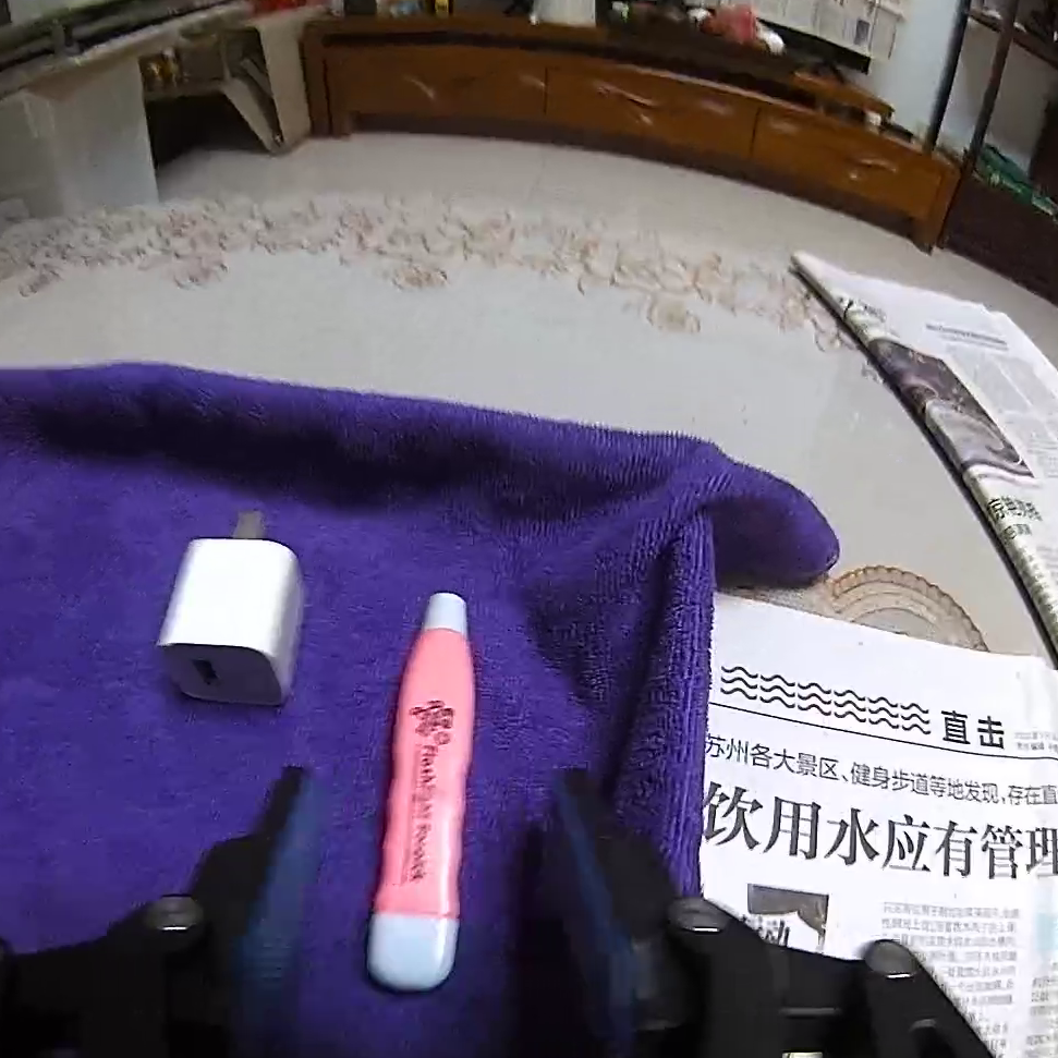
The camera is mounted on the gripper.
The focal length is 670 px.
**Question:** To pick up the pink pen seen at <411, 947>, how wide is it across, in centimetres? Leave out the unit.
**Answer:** 1.5

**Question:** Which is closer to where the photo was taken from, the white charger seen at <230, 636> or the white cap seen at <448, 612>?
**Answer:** white charger

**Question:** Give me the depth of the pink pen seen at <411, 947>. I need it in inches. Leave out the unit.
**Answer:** 4.4

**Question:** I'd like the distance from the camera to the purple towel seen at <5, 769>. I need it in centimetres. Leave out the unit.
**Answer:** 14.3

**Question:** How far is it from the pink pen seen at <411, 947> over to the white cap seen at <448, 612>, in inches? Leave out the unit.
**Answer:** 2.9

